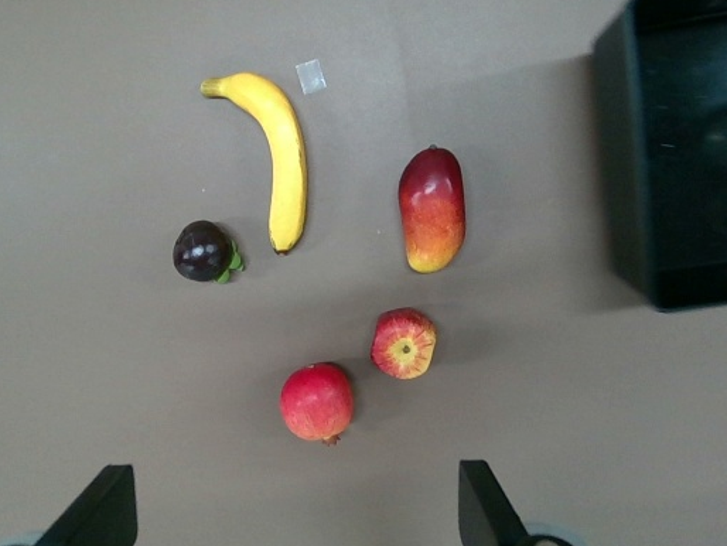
To carry something from the apple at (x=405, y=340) over to the banana, which direction in the camera image does the arm travel, left or right?
Left
Would lifting the banana straight up in the picture leave it on the left side of the image?
Yes
Rotate this image 180 degrees: would the red fruit at (x=317, y=395) then appear lower than the banana?
No
